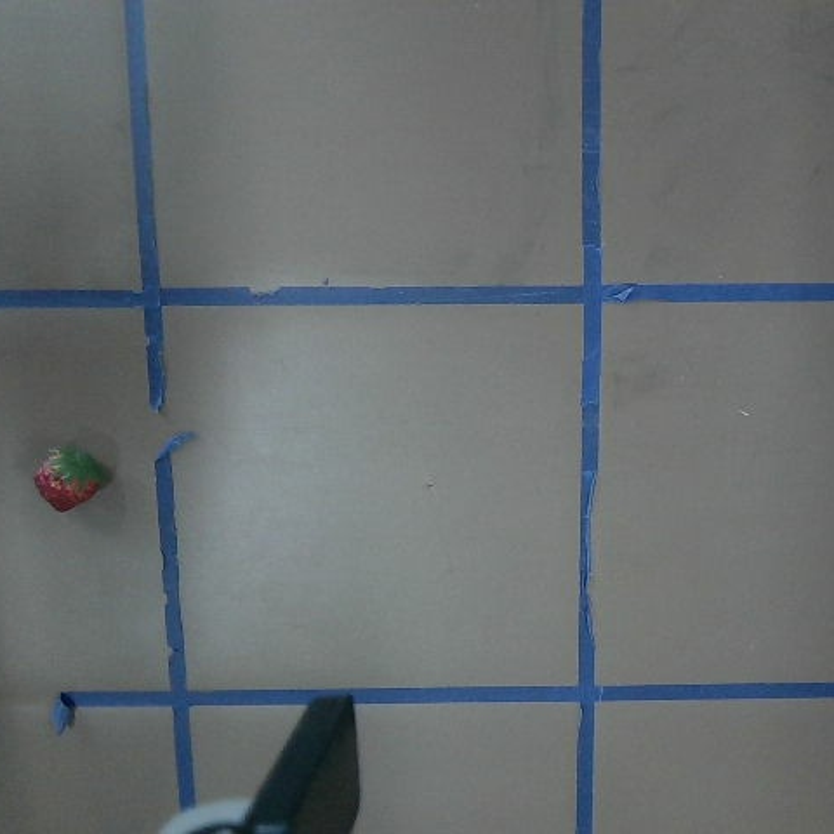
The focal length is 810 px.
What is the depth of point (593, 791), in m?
0.504
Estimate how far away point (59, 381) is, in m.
0.452
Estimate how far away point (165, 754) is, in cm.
49.4
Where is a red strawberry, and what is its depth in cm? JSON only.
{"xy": [68, 478], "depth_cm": 43.4}
